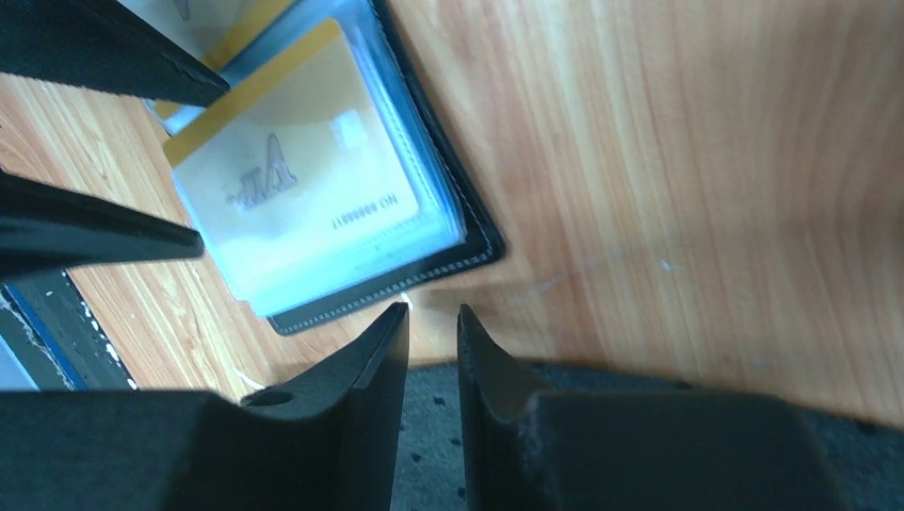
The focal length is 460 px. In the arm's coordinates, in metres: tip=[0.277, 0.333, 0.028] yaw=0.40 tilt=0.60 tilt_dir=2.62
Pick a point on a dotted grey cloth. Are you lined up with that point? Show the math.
Dotted grey cloth: at (865, 447)
Where the gripper would land if it went straight down: (438, 302)
Offset right in the image ≈ 0.118 m
Offset up in the image ≈ -0.012 m
Image right, in the arm's axes = (cos(yaw), sin(yaw)) = (cos(0.40), sin(0.40)) = (0.921, 0.389)
Image up, in the arm's axes = (-sin(yaw), cos(yaw)) = (-0.389, 0.921)
Move = offset right × image right + offset up × image up = 0.118 × (0.921, 0.389) + (-0.012) × (-0.389, 0.921) = (0.113, 0.035) m
Goal = tip + move = (0.277, 0.333) + (0.113, 0.035) = (0.390, 0.368) m
Length of the move = √(0.113² + 0.035²) = 0.118 m
Lined up (within 0.02 m)? 0.118 ≥ 0.02, so no
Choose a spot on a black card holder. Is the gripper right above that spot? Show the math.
Black card holder: at (481, 250)
Where the gripper would land if it went straight down: (438, 302)
Offset right in the image ≈ 0.017 m
Offset up in the image ≈ 0.024 m
Image right, in the arm's axes = (cos(yaw), sin(yaw)) = (cos(0.40), sin(0.40)) = (0.921, 0.389)
Image up, in the arm's axes = (-sin(yaw), cos(yaw)) = (-0.389, 0.921)
Move = offset right × image right + offset up × image up = 0.017 × (0.921, 0.389) + 0.024 × (-0.389, 0.921) = (0.006, 0.029) m
Goal = tip + move = (0.277, 0.333) + (0.006, 0.029) = (0.283, 0.362) m
Length of the move = √(0.006² + 0.029²) = 0.030 m
Lined up (within 0.02 m)? 0.030 ≥ 0.02, so no
